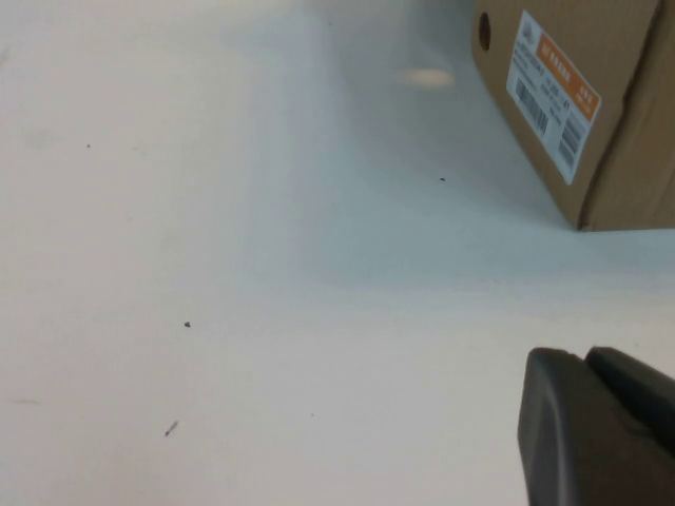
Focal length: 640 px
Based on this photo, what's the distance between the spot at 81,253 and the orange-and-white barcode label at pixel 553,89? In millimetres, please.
255 millimetres
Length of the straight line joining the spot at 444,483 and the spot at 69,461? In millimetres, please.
133 millimetres
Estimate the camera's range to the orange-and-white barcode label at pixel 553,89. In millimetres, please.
343 millimetres
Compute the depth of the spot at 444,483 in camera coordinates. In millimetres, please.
228 millimetres
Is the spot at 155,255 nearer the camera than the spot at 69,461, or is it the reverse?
the spot at 69,461
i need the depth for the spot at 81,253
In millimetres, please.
307 millimetres
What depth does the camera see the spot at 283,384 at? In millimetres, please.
256 millimetres
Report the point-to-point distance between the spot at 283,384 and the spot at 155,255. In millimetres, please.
99 millimetres
